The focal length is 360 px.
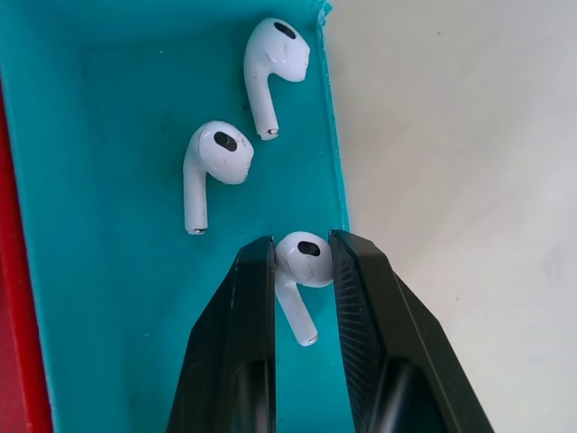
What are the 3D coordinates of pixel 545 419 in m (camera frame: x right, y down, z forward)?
(0.092, 0.071, 0.122)

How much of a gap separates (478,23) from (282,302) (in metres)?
0.112

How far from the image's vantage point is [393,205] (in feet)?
0.386

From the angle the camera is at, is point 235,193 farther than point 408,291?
Yes

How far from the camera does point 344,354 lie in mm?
85

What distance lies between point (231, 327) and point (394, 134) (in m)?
0.085

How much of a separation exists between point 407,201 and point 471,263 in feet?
0.103

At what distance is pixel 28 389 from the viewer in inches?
3.58

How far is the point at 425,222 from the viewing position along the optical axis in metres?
0.119

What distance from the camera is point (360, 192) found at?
0.116 meters

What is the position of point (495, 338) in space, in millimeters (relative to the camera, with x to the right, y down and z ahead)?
(74, 43, 121)

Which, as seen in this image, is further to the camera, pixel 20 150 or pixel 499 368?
pixel 499 368

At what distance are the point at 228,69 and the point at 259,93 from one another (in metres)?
0.017

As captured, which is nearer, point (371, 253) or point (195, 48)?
point (371, 253)

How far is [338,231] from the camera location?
9.9 centimetres

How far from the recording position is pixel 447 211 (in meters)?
0.120

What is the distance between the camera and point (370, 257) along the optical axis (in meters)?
0.076
